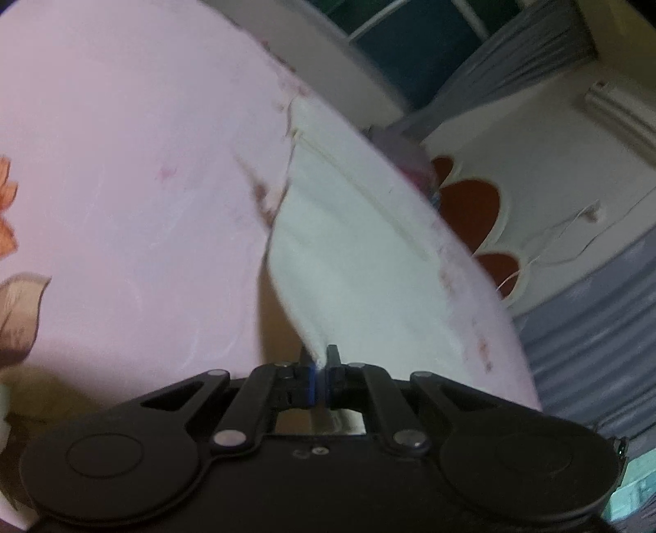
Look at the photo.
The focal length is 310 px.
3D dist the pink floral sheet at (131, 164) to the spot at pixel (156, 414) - 13.8 cm
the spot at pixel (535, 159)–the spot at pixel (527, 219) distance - 48.2 cm
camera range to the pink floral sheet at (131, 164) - 13.6 cm
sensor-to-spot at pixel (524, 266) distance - 125.7 cm
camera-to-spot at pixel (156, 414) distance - 6.4 cm
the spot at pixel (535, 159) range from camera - 147.5 cm
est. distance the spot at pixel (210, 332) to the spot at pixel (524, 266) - 152.5 cm
